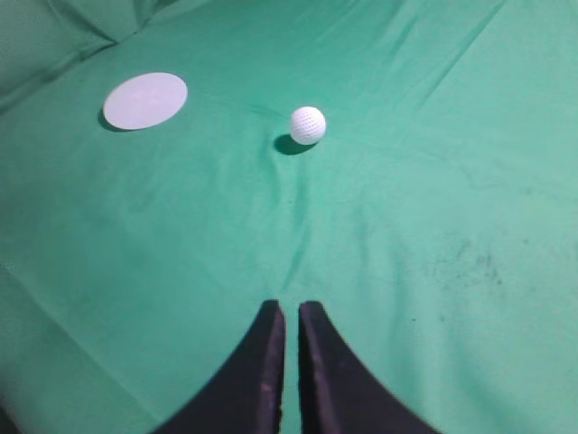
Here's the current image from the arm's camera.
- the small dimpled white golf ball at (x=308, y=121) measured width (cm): 3.8
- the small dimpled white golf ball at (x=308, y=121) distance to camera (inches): 18.6
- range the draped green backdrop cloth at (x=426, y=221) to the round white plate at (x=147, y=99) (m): 0.447
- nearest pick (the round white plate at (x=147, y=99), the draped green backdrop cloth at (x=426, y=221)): draped green backdrop cloth
